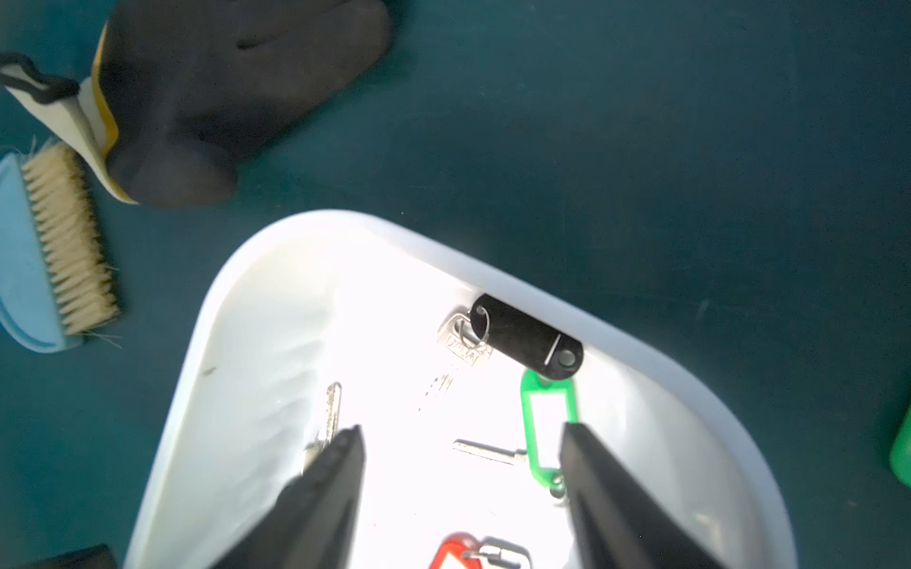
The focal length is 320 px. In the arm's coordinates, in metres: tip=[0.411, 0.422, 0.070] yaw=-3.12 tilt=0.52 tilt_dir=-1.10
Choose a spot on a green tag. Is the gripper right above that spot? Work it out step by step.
Green tag: pixel (548, 398)
Going straight down, the gripper lands at: (492, 397)
Gap right in the image ≈ 0.024 m
Gap up in the image ≈ 0.002 m
Image right, in the arm's axes = (cos(yaw), sin(yaw)) = (cos(-3.12), sin(-3.12)) = (-1.000, -0.022)
Image up, in the arm's axes = (-sin(yaw), cos(yaw)) = (0.022, -1.000)
Move = gap right × image right + gap up × image up = 0.024 × (-1.000, -0.022) + 0.002 × (0.022, -1.000) = (-0.024, -0.003) m
Target = tip + move = (0.411, 0.422) + (-0.024, -0.003) = (0.387, 0.419) m
Length of the move = √((-0.024)² + (-0.003)²) = 0.024 m
Lined up (within 0.02 m)? 0.024 ≥ 0.02, so no
